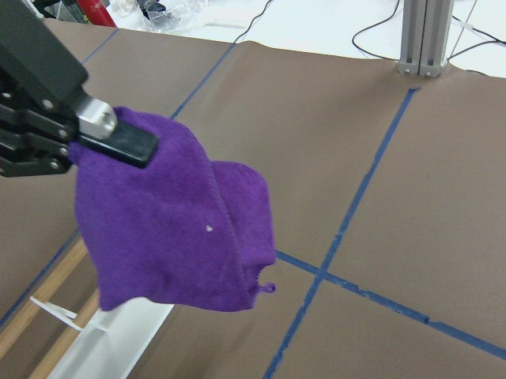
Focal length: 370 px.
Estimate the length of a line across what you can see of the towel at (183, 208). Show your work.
Physical size ≈ 12.2 cm
Opposite edges: (77, 220), (269, 199)
Size in pixels = √((269 − 77)² + (220 − 199)²) = 193 px
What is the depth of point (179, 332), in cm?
47.1
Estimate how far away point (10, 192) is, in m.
0.730
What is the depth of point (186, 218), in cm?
20.2
